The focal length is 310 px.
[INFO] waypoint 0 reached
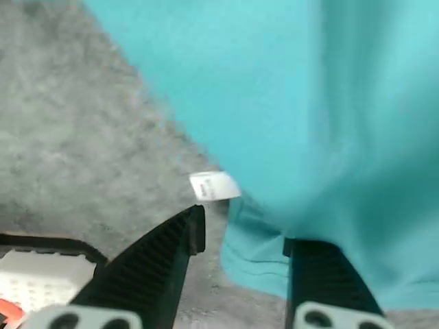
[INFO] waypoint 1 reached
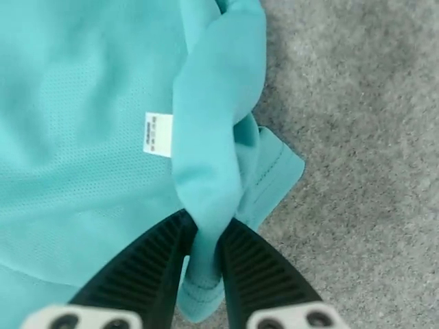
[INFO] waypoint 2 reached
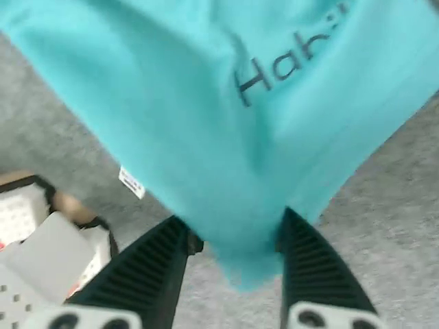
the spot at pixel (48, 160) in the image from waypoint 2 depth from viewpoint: 0.213 meters.
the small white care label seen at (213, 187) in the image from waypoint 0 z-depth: 0.121 meters.
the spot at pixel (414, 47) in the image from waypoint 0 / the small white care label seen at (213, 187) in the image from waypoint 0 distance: 0.078 meters.
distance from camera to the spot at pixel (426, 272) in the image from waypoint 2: 0.212 meters.
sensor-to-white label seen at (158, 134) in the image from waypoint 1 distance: 0.132 meters.
